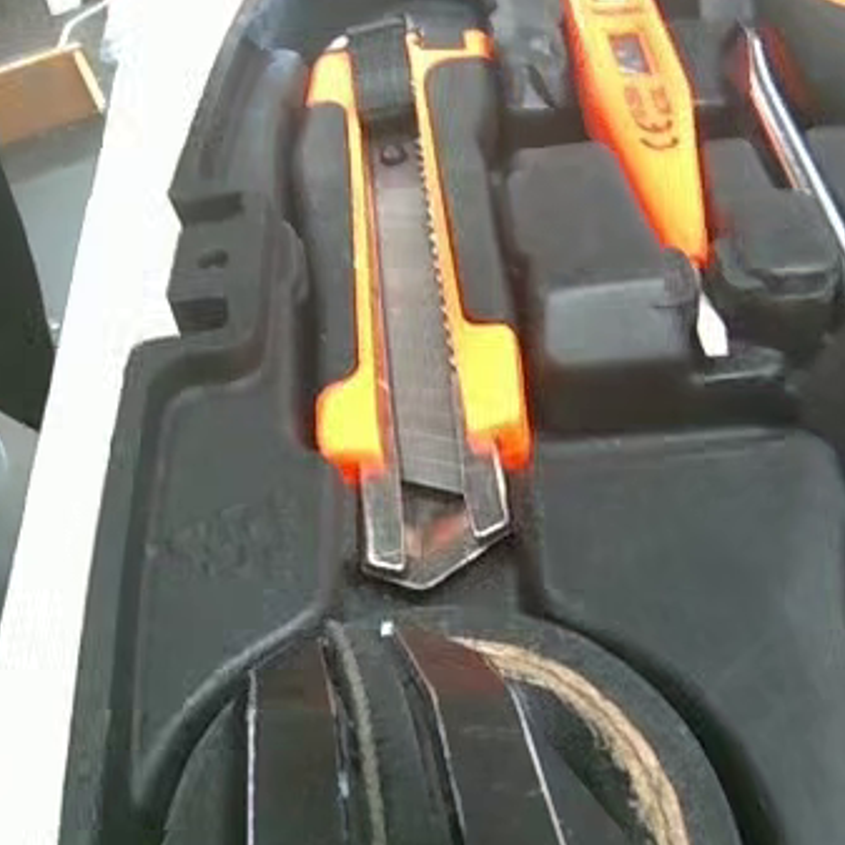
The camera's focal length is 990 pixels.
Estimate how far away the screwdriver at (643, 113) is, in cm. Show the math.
Physical size ≈ 1.7 cm
Opposite edges: (587, 125), (693, 104)
Size in the image = sqrt((693 - 587)^2 + (125 - 104)^2) = 108 px
Distance from the camera = focal length * physical size / size in the image = 990 * 1.7 / 108 = 15.6 cm
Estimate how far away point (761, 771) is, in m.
0.084
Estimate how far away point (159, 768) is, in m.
0.097
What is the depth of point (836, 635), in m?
0.092
